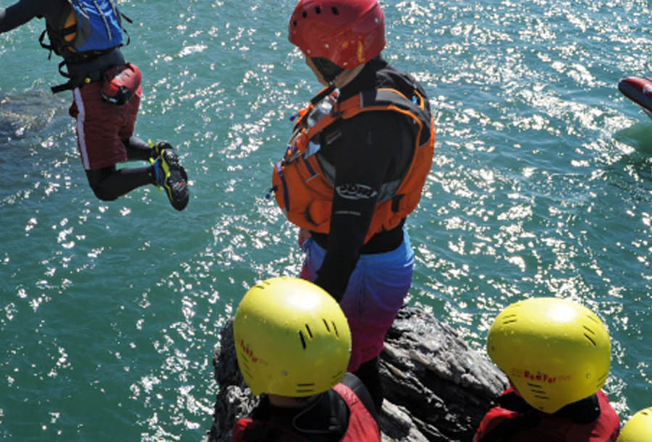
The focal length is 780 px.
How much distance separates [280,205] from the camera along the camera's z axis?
5.09 metres

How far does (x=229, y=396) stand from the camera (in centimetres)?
622

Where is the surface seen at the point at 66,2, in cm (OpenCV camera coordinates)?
(-257, -217, 759)

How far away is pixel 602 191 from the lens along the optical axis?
1482 cm

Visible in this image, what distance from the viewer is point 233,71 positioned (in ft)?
55.7

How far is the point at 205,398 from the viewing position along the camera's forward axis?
983 centimetres

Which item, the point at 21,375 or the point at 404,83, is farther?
the point at 21,375

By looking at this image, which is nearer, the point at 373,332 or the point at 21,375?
the point at 373,332

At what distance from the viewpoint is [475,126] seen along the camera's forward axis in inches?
629

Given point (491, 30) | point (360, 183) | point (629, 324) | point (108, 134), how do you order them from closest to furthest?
point (360, 183), point (108, 134), point (629, 324), point (491, 30)

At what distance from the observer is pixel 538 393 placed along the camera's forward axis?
14.0 ft

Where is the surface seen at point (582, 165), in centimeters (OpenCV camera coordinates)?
(493, -108, 1547)

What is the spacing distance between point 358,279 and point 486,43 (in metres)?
15.1

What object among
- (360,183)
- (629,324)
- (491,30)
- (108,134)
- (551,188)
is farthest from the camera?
(491,30)

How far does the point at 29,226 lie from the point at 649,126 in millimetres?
12602

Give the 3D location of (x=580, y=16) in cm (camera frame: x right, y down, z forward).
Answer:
(648, -523, 2049)

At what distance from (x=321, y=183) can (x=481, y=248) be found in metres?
8.67

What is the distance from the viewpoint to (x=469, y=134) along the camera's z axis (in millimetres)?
15717

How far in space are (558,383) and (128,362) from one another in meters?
7.17

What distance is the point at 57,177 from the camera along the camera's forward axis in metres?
13.5

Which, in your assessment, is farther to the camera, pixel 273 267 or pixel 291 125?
pixel 291 125

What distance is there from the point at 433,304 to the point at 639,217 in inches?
192

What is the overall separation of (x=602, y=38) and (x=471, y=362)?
15.1 metres
